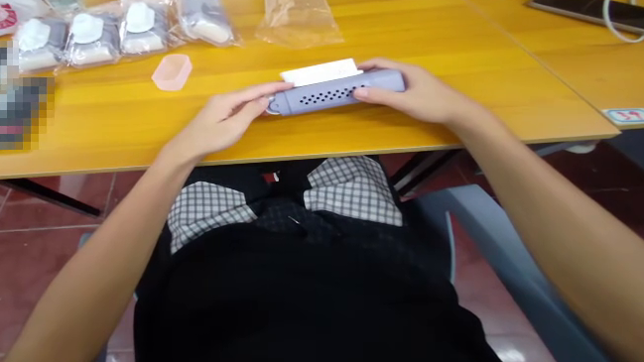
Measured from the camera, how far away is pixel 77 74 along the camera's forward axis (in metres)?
0.41

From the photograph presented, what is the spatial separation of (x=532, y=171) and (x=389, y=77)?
0.17 metres

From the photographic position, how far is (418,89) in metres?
0.36

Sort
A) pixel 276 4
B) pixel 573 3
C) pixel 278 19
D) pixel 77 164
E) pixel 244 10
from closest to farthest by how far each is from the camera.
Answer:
pixel 77 164
pixel 278 19
pixel 276 4
pixel 244 10
pixel 573 3

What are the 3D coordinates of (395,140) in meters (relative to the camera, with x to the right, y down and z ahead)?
(0.085, -0.065, 0.406)

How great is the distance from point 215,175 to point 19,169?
0.30 metres

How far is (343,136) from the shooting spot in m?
0.40

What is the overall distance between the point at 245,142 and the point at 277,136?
4.2 cm

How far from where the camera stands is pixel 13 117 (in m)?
0.37

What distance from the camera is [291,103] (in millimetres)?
339

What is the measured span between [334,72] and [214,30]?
0.747 feet

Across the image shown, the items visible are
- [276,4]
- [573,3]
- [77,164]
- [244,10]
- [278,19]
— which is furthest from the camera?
[573,3]

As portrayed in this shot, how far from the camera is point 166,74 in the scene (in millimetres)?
388

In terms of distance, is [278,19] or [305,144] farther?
[278,19]

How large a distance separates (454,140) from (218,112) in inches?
10.61

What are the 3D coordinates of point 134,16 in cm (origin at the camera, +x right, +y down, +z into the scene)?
(-29.4, -34.2, 39.4)

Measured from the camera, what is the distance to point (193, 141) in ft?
1.02

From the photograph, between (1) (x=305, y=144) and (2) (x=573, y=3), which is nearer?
(1) (x=305, y=144)

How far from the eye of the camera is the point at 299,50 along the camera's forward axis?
463 millimetres

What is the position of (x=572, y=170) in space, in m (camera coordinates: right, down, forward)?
(0.877, -0.082, 1.450)

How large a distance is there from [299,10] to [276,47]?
95 mm

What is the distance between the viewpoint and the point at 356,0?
20.82 inches
